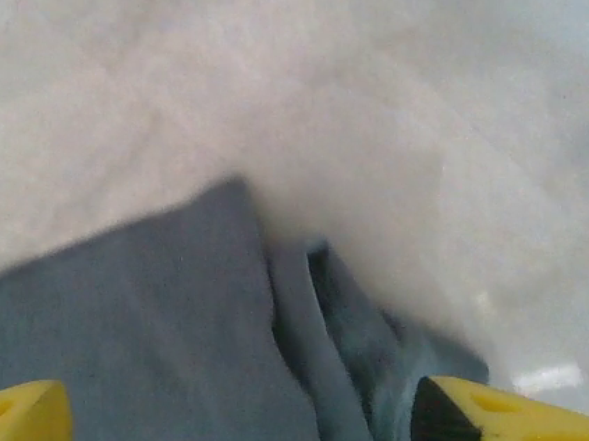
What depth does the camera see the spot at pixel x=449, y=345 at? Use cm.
17.9 cm from the camera.
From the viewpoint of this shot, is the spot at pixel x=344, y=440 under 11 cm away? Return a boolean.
false
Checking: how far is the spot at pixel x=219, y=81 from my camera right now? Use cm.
Around 16.7 cm.
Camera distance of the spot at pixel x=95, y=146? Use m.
0.175 m from the camera.
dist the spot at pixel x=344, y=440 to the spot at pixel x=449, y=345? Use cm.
Roughly 4.4 cm.
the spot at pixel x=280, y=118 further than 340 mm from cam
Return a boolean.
false
